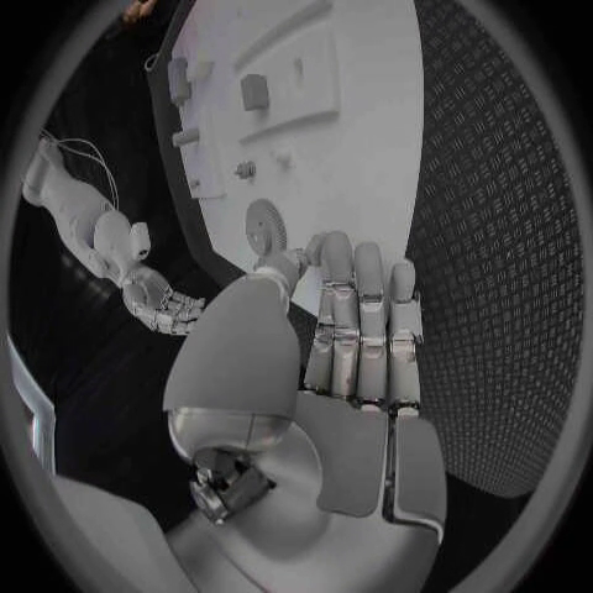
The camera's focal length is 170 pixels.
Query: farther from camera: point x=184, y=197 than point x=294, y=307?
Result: Yes
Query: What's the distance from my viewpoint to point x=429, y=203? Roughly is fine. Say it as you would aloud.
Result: Eight centimetres
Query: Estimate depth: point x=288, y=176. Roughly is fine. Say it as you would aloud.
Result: Thirteen centimetres
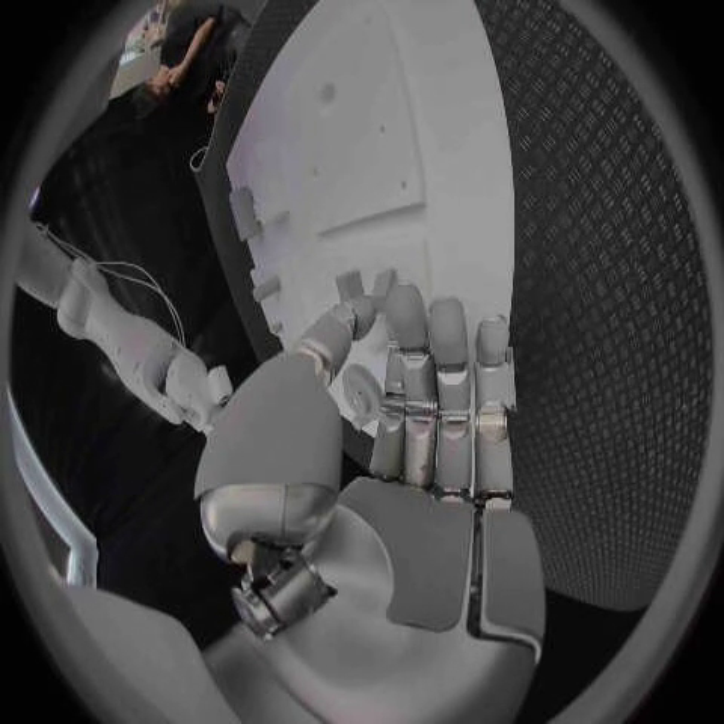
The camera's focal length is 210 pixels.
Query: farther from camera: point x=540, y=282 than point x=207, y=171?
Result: No
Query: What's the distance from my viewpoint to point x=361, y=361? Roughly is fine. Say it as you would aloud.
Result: Twenty-two centimetres
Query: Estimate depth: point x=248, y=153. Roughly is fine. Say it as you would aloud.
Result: Nineteen centimetres
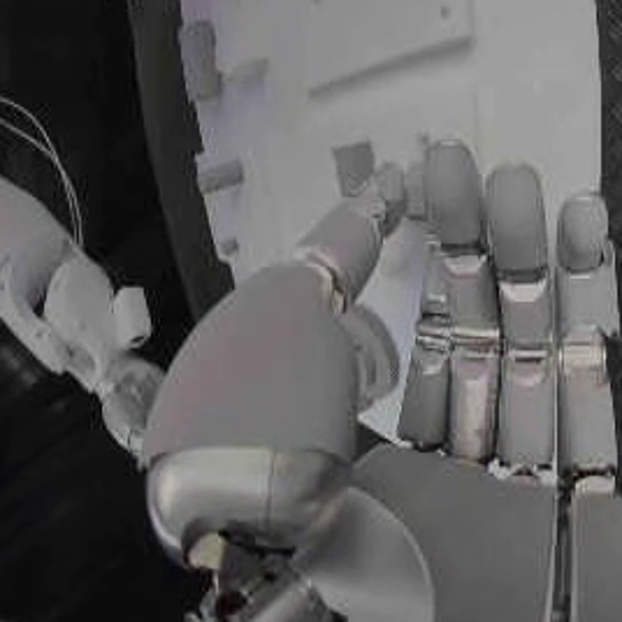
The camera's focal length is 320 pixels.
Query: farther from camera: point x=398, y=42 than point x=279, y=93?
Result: No
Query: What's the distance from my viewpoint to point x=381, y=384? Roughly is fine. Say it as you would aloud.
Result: Twenty-two centimetres
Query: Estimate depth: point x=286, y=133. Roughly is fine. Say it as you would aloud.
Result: Twenty-one centimetres
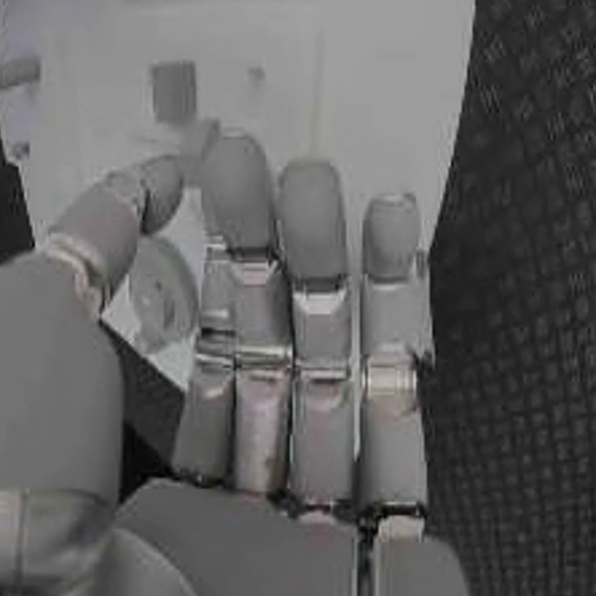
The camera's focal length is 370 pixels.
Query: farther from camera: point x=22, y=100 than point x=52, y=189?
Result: No
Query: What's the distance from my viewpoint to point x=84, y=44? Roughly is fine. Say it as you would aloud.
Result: Seventeen centimetres
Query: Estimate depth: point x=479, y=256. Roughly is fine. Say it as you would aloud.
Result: Fourteen centimetres
